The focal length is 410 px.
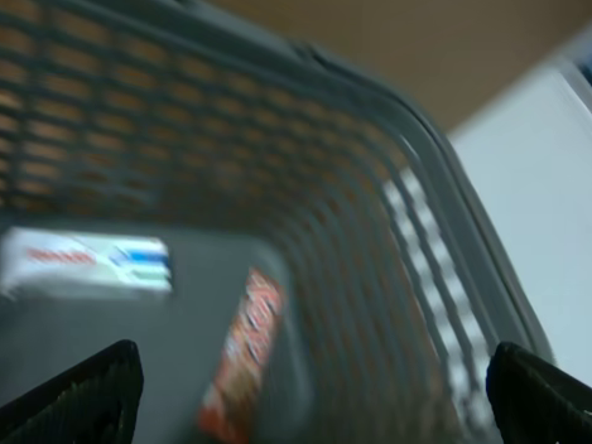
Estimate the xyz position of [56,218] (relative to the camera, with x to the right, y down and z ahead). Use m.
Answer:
(-0.218, -0.003, 0.379)

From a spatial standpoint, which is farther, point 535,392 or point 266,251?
point 266,251

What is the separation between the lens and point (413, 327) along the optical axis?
0.368 metres

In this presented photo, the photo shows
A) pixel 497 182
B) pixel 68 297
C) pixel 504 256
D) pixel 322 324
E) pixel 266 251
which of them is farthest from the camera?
pixel 497 182

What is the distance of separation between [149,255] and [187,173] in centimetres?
8.8

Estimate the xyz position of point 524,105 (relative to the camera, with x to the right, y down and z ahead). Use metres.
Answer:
(0.351, -0.180, 0.612)

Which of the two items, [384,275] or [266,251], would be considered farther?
[266,251]

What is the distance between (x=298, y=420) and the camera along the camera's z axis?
1.377ft

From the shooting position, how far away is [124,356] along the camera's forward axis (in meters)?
0.095

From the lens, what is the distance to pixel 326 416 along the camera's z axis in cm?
41.5

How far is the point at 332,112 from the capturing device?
36.0 centimetres

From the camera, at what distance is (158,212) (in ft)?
1.355

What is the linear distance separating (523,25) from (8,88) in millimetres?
573

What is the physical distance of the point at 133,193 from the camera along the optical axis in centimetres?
38.0

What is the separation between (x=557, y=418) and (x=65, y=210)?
1.308ft

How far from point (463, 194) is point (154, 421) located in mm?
327

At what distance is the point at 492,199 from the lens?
62.9cm

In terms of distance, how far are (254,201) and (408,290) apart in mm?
182

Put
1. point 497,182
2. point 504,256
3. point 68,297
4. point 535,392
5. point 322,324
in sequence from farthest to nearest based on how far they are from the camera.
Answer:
point 497,182 > point 322,324 > point 68,297 > point 504,256 > point 535,392

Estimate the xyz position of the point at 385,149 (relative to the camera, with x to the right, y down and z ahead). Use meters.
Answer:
(0.088, -0.071, 0.397)

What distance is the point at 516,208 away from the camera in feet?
1.967

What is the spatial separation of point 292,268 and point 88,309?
0.738 ft

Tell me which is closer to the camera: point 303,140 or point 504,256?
point 504,256
